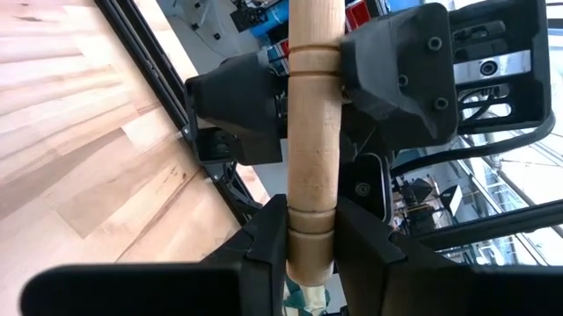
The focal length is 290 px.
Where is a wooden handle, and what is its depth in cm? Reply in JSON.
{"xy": [315, 14], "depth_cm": 8.0}
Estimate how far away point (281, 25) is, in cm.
363.1
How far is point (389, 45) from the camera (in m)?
0.094
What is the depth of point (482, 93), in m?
0.136
